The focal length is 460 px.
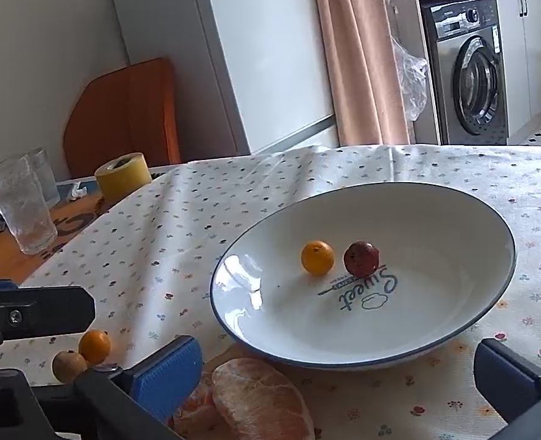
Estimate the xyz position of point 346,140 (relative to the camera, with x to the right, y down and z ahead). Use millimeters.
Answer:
(223, -238, 1342)

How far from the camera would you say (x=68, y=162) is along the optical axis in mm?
1373

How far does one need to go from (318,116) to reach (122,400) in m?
1.267

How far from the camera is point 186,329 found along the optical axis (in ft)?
1.111

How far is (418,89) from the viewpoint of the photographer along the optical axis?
149.5cm

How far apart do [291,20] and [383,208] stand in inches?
37.67

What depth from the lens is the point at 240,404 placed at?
8.66 inches

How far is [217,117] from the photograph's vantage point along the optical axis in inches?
46.17

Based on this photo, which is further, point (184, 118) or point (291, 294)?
point (184, 118)

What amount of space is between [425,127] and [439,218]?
1384 millimetres

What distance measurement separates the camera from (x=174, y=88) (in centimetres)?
126.3

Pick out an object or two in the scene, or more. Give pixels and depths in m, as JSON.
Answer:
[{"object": "plate", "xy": [446, 220], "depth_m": 0.330}]

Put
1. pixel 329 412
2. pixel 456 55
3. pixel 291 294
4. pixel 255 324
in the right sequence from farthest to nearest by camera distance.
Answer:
pixel 456 55, pixel 291 294, pixel 255 324, pixel 329 412

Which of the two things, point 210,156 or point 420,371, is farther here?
point 210,156

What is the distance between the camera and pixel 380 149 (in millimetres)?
556

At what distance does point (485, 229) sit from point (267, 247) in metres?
0.168

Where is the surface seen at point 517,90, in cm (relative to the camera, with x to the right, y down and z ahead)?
(126.4, -68.8, 206.7)

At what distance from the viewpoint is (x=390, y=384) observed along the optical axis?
243 millimetres
